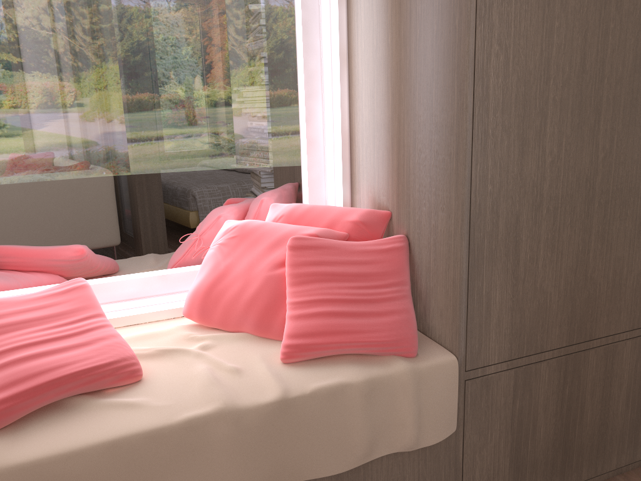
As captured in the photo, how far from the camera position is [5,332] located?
125cm

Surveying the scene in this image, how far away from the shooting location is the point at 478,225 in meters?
1.32

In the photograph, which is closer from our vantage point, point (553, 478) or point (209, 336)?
point (209, 336)

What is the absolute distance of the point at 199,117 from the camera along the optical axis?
1.72 metres

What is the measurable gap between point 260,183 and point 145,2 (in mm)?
631

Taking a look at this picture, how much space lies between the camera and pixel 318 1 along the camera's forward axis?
177 cm

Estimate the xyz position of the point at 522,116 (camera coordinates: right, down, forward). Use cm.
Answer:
(47, -29, 130)

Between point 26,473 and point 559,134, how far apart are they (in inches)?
53.5

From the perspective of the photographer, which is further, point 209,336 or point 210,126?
point 210,126

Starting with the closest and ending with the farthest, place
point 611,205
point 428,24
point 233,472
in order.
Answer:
point 233,472, point 428,24, point 611,205

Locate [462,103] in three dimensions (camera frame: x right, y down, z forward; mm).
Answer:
(318, -308, 1244)

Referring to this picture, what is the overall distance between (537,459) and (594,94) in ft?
3.28

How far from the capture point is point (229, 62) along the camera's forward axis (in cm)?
172

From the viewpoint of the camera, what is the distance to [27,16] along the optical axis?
4.91ft

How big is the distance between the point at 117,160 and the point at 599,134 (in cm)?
134

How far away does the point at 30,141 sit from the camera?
156cm

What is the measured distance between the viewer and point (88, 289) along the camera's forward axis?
1455 millimetres

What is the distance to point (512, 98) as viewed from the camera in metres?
1.28

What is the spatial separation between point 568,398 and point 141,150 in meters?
1.44

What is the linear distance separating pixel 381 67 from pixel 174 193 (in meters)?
0.74

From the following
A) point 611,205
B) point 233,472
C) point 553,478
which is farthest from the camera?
point 553,478

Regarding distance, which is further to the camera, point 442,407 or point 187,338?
point 187,338

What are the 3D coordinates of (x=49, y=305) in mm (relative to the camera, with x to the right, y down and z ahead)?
(-662, 158, 1357)
